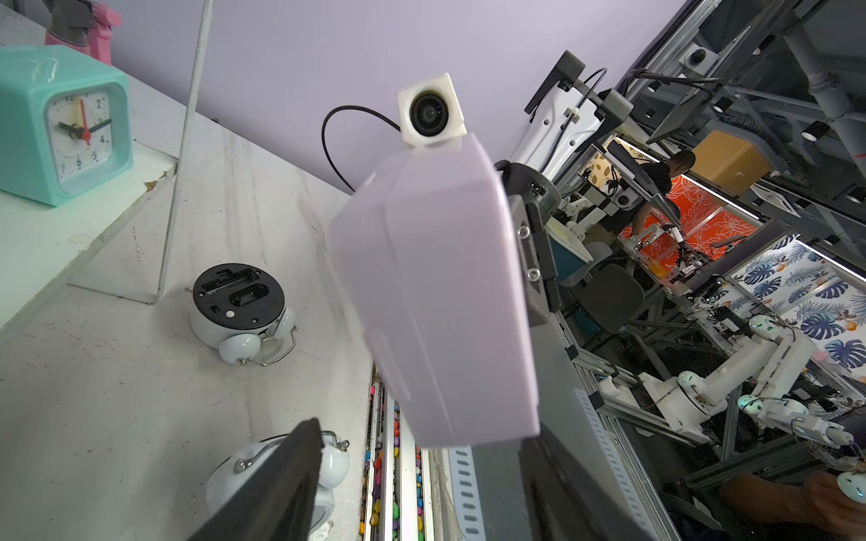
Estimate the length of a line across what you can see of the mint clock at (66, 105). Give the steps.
Actual size ≈ 7.8 cm
Edge pixels: (66, 47), (66, 200)
Size in pixels = 200 - 47 = 153 px
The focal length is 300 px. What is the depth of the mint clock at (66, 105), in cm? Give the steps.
Distance = focal length * actual size / size in pixels = 300 * 7.8 / 153 = 15.3 cm
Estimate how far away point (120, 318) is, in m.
0.294
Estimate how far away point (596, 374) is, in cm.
81.7
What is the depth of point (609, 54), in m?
0.635
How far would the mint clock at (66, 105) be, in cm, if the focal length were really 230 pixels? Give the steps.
Distance = focal length * actual size / size in pixels = 230 * 7.8 / 153 = 11.7 cm
